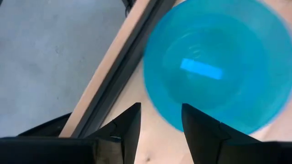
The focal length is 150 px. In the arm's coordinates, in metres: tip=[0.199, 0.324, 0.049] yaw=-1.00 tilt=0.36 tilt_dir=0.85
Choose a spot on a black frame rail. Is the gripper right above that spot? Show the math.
Black frame rail: pixel (114, 78)
Where the gripper would land: (161, 101)
Offset right in the picture ~ -0.048 m
Offset up in the picture ~ 0.025 m
Picture right, in the arm's axes = (cos(yaw), sin(yaw)) = (cos(-1.00), sin(-1.00)) = (0.540, -0.841)
Picture up, in the arm's axes = (-sin(yaw), cos(yaw)) = (0.841, 0.540)
Move = offset right * picture right + offset up * picture up = -0.048 * (0.540, -0.841) + 0.025 * (0.841, 0.540) = (-0.005, 0.054) m
New position = tip + move = (0.199, 0.324) + (-0.005, 0.054) = (0.194, 0.378) m
Length of the move = sqrt((-0.005)**2 + 0.054**2) = 0.054 m
Lined up (within 0.02 m)? 0.054 >= 0.02, so no
